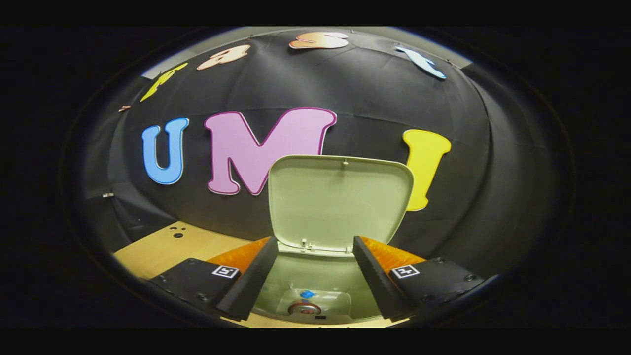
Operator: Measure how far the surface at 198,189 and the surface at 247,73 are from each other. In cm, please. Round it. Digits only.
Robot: 45
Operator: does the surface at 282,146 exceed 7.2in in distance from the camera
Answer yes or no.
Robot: yes
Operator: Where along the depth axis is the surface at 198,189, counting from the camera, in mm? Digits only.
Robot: 427
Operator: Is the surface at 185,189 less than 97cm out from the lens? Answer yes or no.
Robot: yes
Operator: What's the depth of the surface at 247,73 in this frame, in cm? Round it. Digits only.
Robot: 29
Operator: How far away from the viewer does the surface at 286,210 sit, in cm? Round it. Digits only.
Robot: 23
